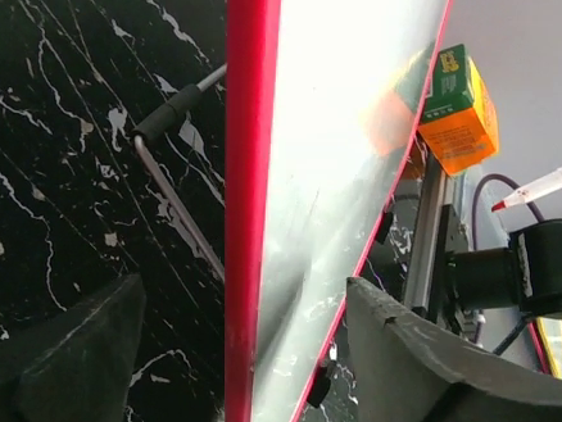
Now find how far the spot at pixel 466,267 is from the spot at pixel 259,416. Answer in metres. Best guess: 0.428 m.
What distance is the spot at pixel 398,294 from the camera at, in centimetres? About 44.9 cm from the camera.
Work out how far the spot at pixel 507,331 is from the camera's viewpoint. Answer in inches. The depth is 28.7 in.
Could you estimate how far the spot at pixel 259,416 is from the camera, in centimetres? Roughly 14.7 cm from the viewpoint.
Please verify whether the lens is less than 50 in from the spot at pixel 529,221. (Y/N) Y
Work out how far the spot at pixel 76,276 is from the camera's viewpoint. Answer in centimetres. It's 19.1 cm away.
